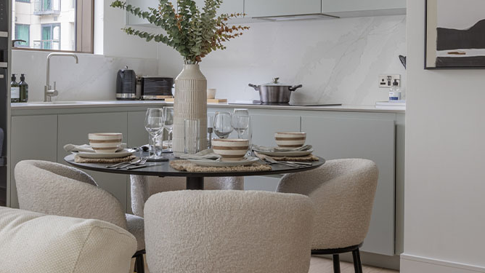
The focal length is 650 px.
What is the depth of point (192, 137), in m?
2.686
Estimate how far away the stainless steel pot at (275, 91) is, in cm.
466.4
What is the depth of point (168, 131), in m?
2.773
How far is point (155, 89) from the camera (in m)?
5.383
